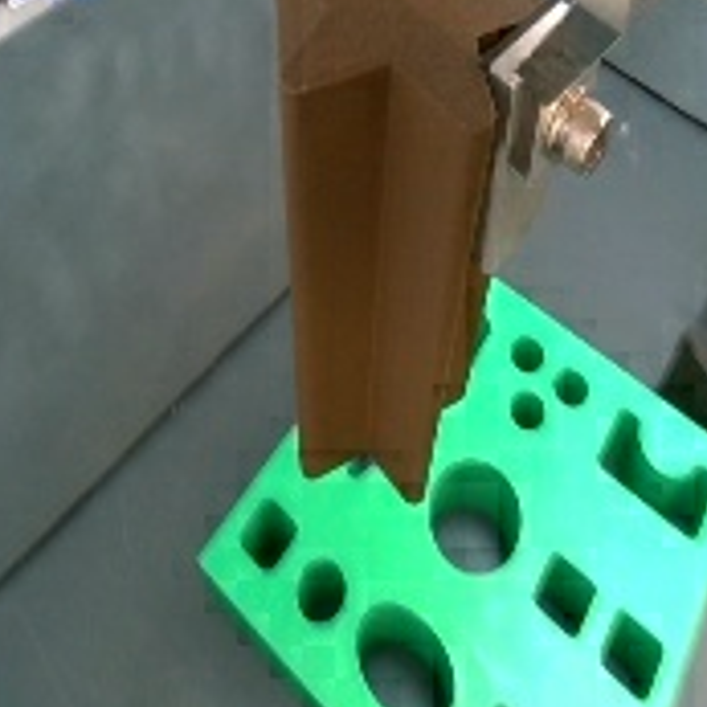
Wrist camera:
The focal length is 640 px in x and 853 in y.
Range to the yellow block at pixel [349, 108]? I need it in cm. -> not in the image
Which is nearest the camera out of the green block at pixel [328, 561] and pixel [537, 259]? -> the green block at pixel [328, 561]
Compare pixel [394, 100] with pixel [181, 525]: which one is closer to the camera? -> pixel [394, 100]
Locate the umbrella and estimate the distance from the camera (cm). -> can't see any umbrella
